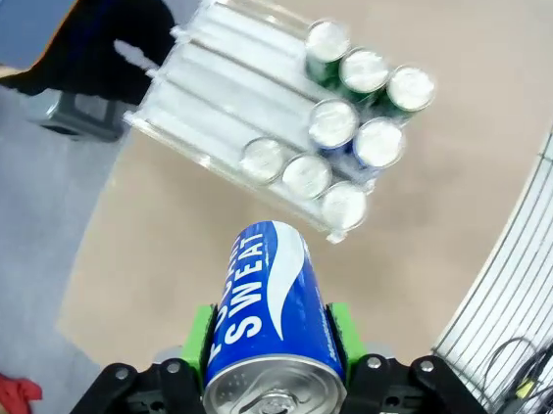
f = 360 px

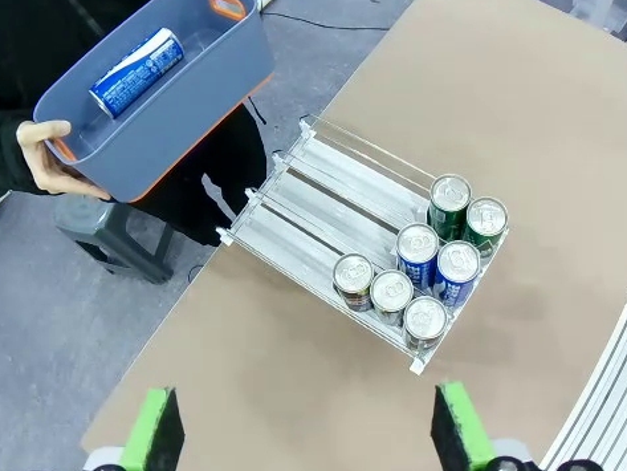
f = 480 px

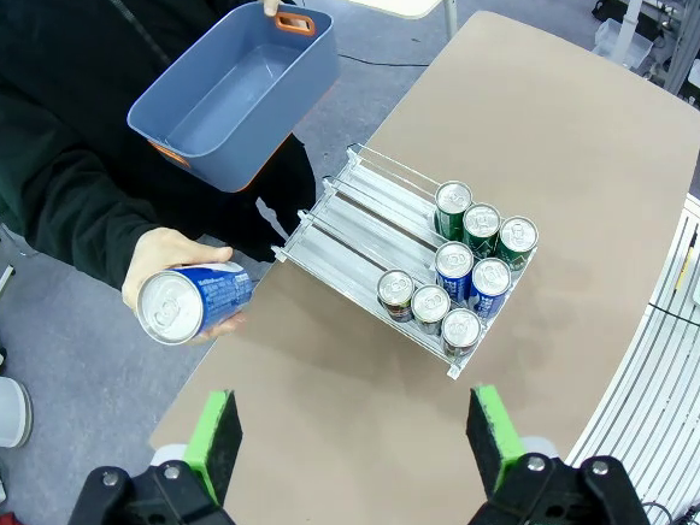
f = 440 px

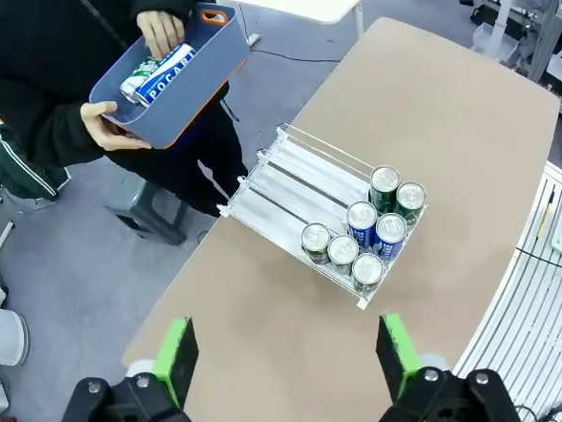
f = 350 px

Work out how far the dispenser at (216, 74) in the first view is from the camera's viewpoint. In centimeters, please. roughly 51.1 cm
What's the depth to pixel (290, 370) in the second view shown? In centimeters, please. roughly 67.5 cm
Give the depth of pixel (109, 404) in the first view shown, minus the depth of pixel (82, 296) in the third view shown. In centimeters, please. -186.7 cm
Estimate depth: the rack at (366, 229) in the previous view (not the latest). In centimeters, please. roughly 75.0 cm
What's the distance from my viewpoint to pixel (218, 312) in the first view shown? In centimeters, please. roughly 14.4 cm
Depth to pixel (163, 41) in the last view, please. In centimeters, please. roughly 55.1 cm
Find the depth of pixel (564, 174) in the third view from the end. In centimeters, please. roughly 69.6 cm
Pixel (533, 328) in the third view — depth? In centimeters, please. roughly 63.7 cm
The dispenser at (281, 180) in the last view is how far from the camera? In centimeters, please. roughly 76.5 cm
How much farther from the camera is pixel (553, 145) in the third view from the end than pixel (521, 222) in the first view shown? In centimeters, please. 13.7 cm
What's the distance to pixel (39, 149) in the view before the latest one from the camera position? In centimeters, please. roughly 48.7 cm
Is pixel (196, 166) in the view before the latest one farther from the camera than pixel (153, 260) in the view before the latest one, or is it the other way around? pixel (196, 166) in the view before the latest one
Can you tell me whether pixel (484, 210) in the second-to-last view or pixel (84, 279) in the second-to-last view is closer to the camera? pixel (484, 210) in the second-to-last view
